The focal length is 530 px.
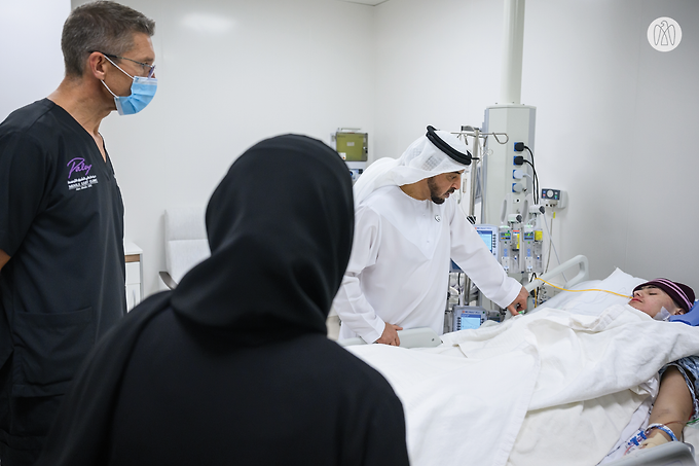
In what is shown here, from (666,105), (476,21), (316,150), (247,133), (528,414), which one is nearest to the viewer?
(316,150)

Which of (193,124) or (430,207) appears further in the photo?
(193,124)

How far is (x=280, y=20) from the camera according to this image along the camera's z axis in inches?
211

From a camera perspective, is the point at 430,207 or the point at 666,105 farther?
the point at 666,105

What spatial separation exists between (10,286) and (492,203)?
9.38 feet

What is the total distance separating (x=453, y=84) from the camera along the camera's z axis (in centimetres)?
477

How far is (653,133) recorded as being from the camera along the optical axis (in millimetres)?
3279

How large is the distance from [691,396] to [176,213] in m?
4.30

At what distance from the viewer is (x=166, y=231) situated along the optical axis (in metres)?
5.00

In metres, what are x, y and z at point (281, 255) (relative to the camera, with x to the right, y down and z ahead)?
(-0.08, 0.03, 0.63)

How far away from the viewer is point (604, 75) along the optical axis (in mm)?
3504

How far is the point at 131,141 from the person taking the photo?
190 inches

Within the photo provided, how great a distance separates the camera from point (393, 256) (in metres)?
2.38

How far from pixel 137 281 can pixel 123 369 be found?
146 inches

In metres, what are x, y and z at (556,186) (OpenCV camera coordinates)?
(1.53, -0.34, 3.89)

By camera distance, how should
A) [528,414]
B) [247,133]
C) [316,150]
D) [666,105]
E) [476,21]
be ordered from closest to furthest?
[316,150], [528,414], [666,105], [476,21], [247,133]

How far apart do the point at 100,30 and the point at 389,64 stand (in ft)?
15.0

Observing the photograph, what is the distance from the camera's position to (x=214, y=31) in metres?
5.07

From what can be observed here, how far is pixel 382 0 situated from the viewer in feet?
18.7

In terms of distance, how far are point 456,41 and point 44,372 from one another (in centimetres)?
429

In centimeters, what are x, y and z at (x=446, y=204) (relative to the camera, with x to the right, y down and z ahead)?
(48, -14, 258)

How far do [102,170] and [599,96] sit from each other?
3.22 m

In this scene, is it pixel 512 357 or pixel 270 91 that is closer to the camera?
pixel 512 357
